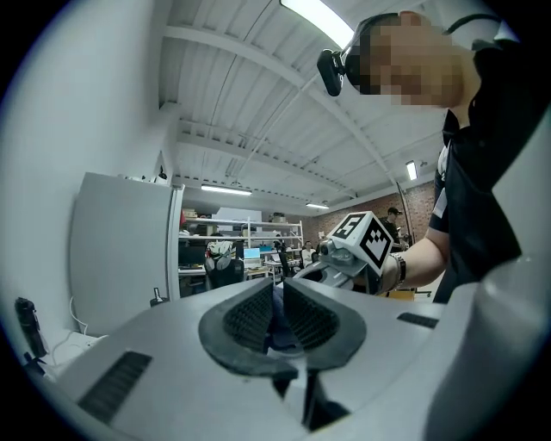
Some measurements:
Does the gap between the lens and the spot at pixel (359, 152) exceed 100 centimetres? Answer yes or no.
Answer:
yes
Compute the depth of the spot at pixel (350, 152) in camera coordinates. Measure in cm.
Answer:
231 centimetres
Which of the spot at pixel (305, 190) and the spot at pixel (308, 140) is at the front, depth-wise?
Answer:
the spot at pixel (308, 140)
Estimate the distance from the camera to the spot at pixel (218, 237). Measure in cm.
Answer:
293 centimetres
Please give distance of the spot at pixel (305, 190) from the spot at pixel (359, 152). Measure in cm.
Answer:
210 centimetres
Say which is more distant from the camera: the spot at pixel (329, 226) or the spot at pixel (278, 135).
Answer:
the spot at pixel (329, 226)
